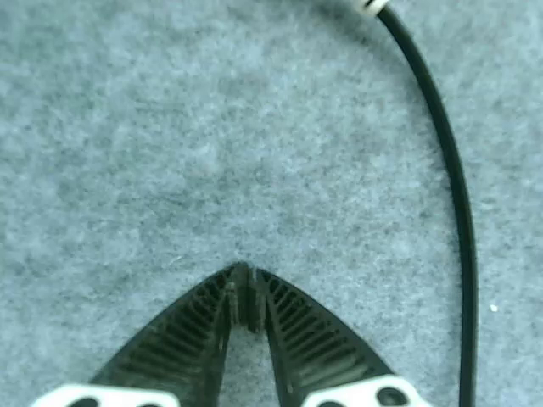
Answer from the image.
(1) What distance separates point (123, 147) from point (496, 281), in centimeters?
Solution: about 12.1 cm
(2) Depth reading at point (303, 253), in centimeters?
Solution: about 11.6 cm
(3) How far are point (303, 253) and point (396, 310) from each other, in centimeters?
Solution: about 3.5 cm
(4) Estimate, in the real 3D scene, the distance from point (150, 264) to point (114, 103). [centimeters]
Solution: about 4.7 cm
